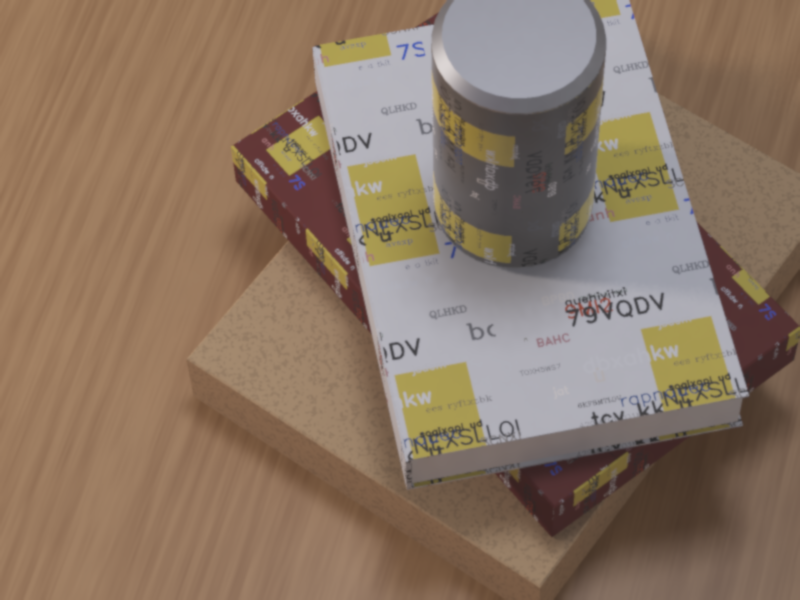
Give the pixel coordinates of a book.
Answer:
[539,330]

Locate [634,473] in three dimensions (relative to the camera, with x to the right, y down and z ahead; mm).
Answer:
(97, 72, 1075)

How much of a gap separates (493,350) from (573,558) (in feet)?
0.331

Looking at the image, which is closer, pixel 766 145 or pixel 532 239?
pixel 532 239

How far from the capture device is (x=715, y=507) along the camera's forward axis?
43.76 inches

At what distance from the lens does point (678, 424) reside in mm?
1048

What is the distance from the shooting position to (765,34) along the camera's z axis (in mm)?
1233

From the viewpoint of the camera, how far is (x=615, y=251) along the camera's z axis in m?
1.068

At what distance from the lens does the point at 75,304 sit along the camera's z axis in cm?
116.7

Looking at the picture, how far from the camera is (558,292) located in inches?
41.68

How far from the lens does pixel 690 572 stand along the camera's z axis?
3.598 ft

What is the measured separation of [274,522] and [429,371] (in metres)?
0.117

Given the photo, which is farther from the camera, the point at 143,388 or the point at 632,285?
the point at 143,388

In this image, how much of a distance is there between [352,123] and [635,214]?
127 mm

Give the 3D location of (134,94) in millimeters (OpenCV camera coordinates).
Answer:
(-125, -97, 1223)

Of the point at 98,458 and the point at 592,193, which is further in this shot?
the point at 98,458

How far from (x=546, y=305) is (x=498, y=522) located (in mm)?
93

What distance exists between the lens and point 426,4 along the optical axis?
1246mm
